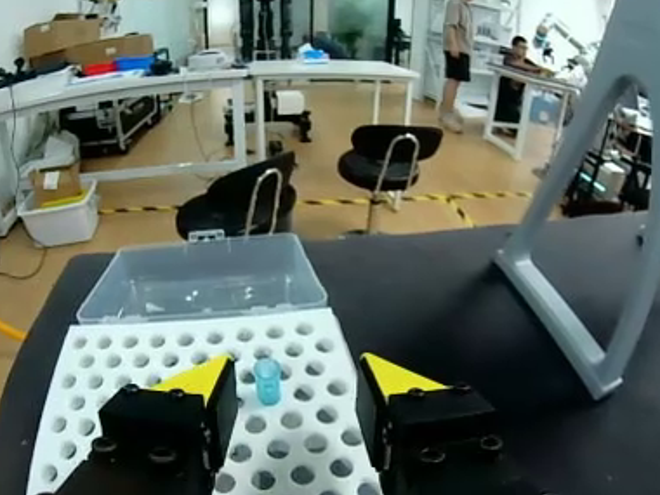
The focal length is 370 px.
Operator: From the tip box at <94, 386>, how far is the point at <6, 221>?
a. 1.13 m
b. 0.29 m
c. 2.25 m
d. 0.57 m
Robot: c. 2.25 m
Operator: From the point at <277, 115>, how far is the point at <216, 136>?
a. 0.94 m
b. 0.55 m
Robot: b. 0.55 m
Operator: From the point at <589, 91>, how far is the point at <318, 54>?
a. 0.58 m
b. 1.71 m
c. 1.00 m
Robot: b. 1.71 m
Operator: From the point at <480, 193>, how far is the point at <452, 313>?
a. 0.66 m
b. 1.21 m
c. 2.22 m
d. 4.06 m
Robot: c. 2.22 m
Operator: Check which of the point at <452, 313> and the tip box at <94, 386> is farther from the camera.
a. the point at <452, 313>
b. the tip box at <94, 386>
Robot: a. the point at <452, 313>
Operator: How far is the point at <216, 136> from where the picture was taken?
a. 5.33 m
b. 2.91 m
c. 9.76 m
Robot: b. 2.91 m
